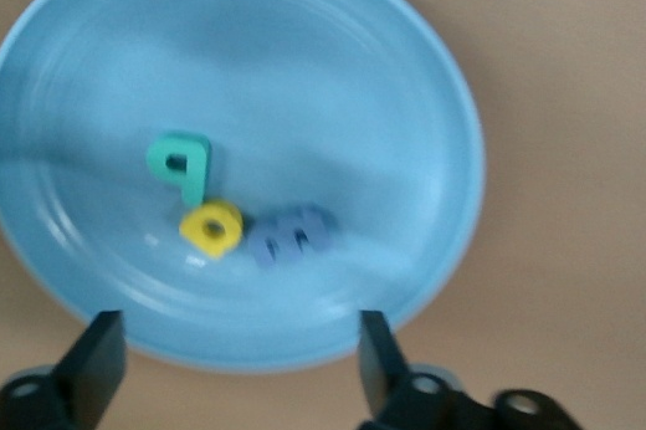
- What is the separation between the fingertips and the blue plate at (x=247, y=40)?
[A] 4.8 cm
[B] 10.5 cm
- [B] 10.5 cm
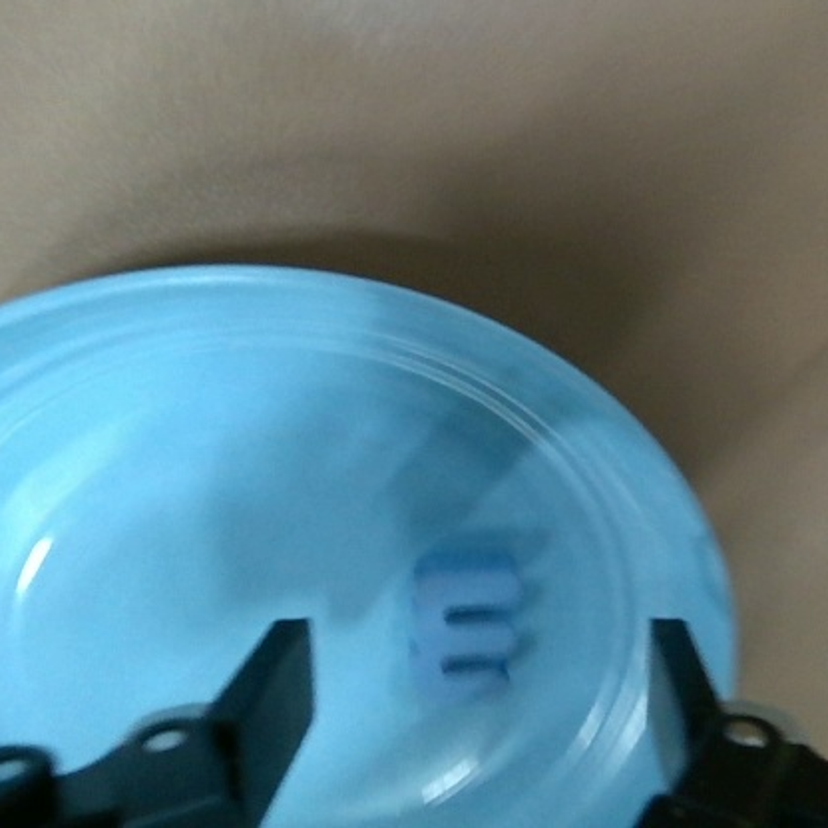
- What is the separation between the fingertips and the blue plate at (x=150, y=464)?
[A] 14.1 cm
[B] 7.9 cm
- [B] 7.9 cm
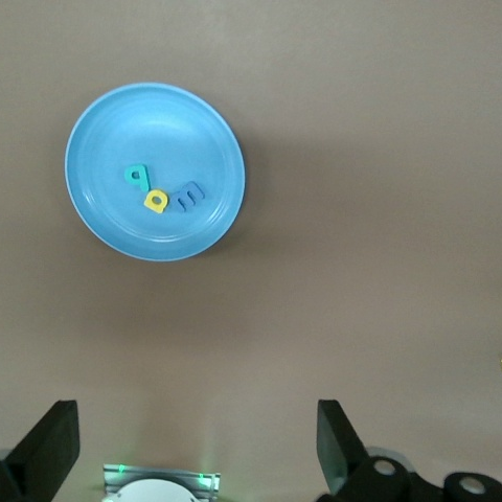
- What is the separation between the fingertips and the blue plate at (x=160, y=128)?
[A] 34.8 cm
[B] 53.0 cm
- [A] 34.8 cm
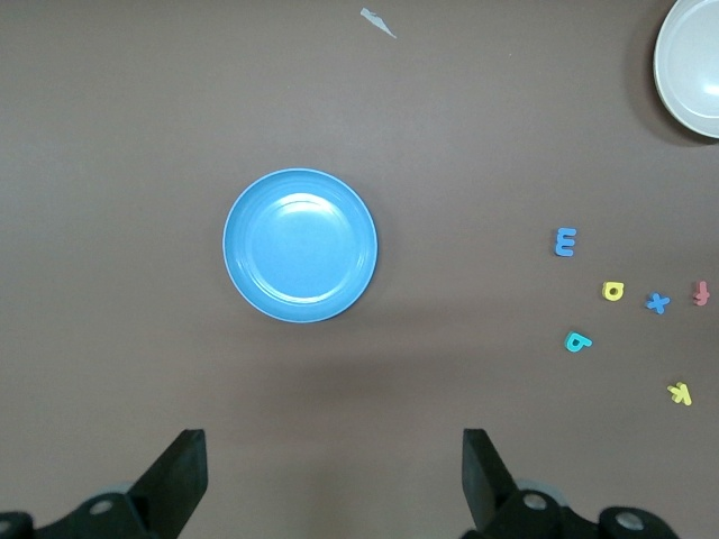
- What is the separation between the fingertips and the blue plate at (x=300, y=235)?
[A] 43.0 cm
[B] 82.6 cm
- [A] 43.0 cm
